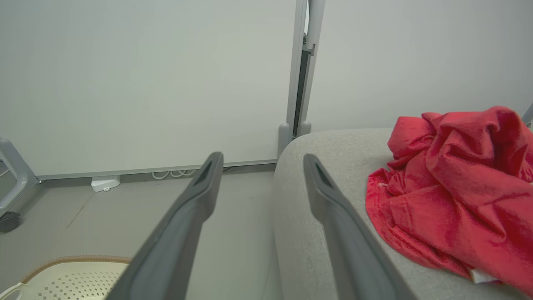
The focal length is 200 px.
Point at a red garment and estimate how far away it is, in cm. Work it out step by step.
Location: (450, 199)
Edges: (449, 113), (449, 269)
Apparent size = 269 - 113 = 156 px
Physical size ≈ 16.5 cm
Depth = focal length · physical size / apparent size = 200 · 16.5 / 156 = 21.2 cm
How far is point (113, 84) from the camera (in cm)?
57.8
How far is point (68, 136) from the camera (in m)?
0.65
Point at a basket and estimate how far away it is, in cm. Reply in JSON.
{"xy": [75, 277], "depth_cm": 41.9}
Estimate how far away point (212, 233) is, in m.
0.63
